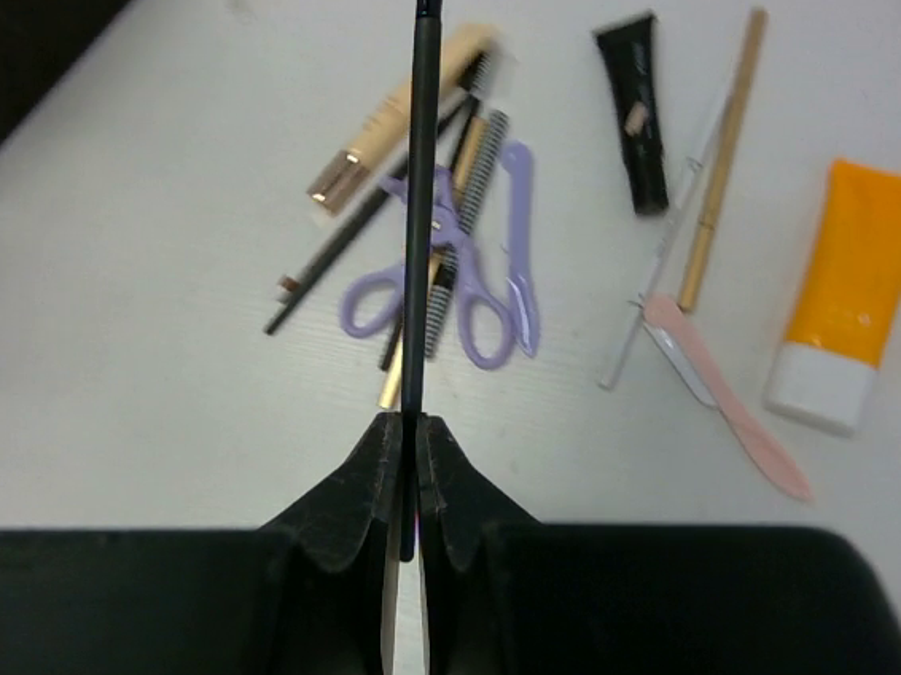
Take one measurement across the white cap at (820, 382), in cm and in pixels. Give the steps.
Physical size ≈ 3.0 cm
Opposite edges: (808, 422), (830, 354)
Apparent size = √((830 - 808)² + (422 - 354)²) = 71 px
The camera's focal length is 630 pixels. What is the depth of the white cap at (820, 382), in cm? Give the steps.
Distance = focal length × physical size / apparent size = 630 × 3.0 / 71 = 26.6 cm
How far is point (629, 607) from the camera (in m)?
0.031
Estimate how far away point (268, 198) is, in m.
0.349
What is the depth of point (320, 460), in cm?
31.1
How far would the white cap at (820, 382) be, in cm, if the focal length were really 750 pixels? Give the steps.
Distance = focal length × physical size / apparent size = 750 × 3.0 / 71 = 31.7 cm
